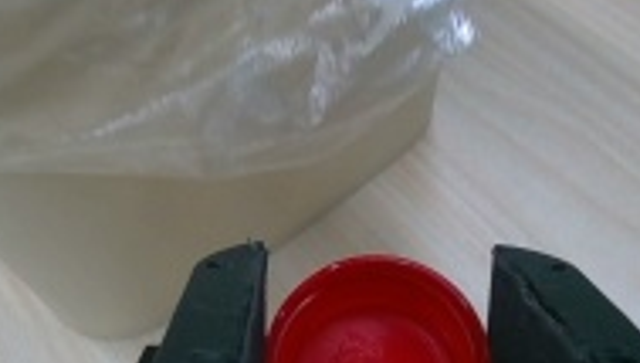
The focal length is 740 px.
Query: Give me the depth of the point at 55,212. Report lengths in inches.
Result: 6 in.
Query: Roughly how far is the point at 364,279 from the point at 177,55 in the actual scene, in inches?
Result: Around 2 in.
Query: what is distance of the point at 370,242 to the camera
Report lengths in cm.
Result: 22 cm, roughly.
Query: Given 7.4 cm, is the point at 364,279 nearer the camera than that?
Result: no
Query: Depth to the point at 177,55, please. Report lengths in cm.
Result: It's roughly 13 cm from the lens.
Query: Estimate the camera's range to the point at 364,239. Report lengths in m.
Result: 0.22 m from the camera.
